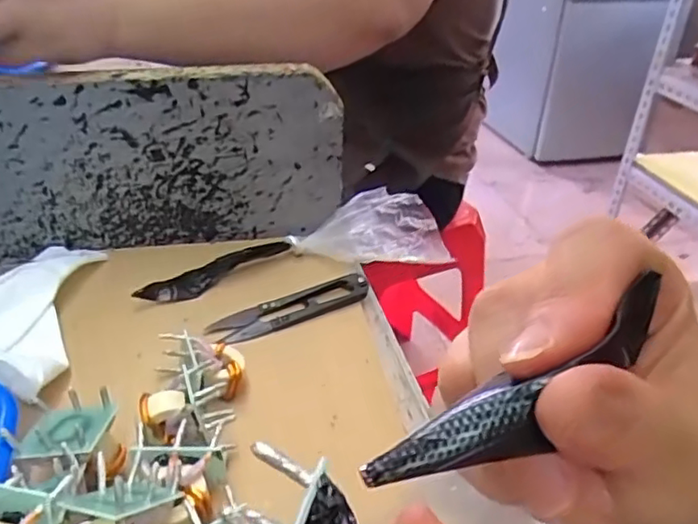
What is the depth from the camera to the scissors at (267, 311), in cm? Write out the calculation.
Opposite edges: (204, 334), (366, 281)
True size across the line of sight ≈ 10.4 cm
Apparent size = sqrt((366 - 204)^2 + (334 - 281)^2) = 170 px
Focal length ≈ 620 px
Distance = focal length * true size / apparent size = 620 * 10.4 / 170 = 37.9 cm
